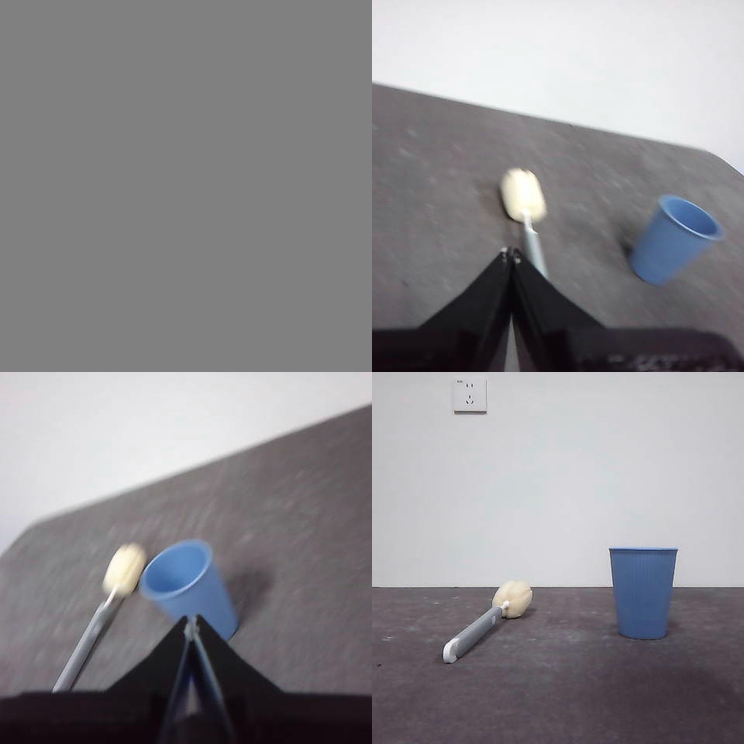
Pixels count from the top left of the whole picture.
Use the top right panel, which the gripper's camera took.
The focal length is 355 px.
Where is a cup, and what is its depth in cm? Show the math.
Pixel: (674, 238)
Opposite edges: (650, 282), (697, 206)
Span in pixels = sqrt((697 - 650)^2 + (282 - 206)^2) = 89 px
True span ≈ 12.1 cm
Depth = focal length * true span / span in pixels = 355 * 12.1 / 89 = 48.3 cm
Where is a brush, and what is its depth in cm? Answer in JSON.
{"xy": [525, 206], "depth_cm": 48.3}
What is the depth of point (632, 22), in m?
0.769
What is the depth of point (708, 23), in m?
0.812
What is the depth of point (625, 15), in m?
0.755
